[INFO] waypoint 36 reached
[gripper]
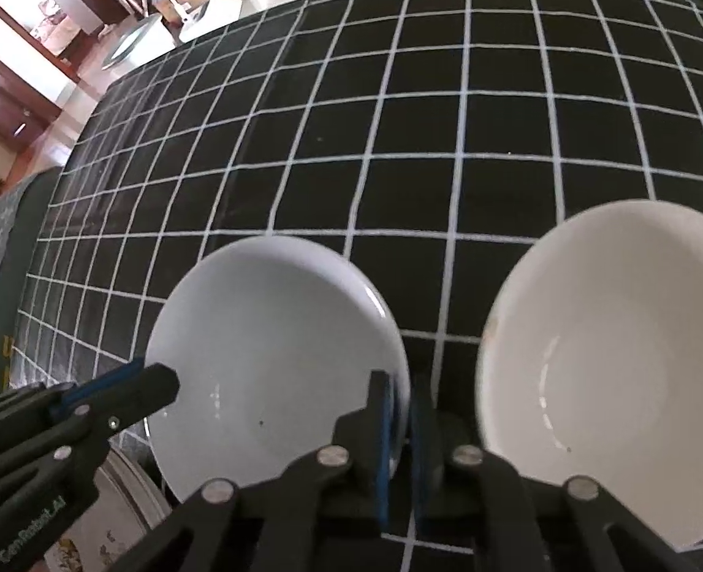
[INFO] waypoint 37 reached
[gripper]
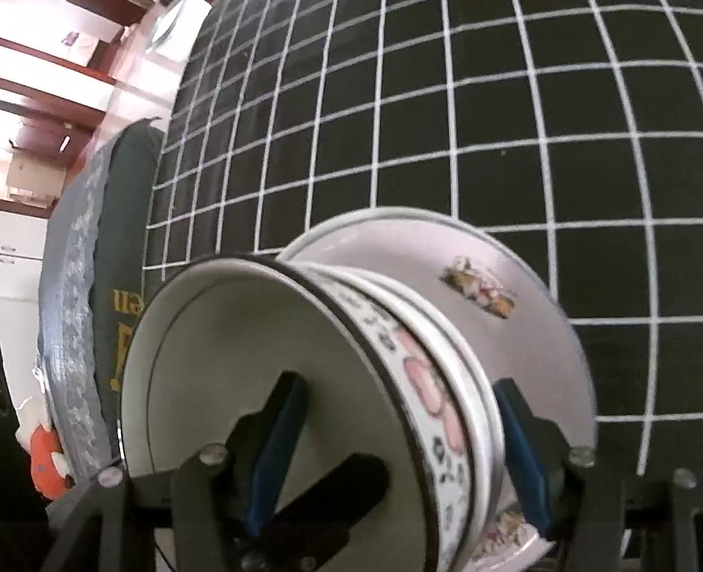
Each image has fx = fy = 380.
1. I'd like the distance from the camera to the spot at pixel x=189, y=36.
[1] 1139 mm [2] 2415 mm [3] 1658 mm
[1]
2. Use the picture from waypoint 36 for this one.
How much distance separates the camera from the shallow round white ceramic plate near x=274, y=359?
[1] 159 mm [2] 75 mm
[1]
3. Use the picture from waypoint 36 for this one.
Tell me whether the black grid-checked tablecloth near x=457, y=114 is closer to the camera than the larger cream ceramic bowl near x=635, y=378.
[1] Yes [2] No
[2]
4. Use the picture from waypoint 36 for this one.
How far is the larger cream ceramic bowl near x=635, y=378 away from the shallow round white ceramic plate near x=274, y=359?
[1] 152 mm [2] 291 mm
[1]
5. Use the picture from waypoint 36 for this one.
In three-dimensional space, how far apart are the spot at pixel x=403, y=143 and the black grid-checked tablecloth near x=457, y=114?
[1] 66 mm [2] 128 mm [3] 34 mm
[3]
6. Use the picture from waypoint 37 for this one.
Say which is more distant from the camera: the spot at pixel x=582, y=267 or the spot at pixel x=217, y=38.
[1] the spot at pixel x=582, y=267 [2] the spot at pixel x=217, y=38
[2]
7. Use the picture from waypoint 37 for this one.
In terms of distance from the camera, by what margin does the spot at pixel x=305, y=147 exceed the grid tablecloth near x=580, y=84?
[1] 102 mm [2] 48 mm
[1]
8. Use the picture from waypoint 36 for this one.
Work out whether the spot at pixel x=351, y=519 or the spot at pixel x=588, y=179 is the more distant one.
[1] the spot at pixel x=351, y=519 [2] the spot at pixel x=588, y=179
[2]
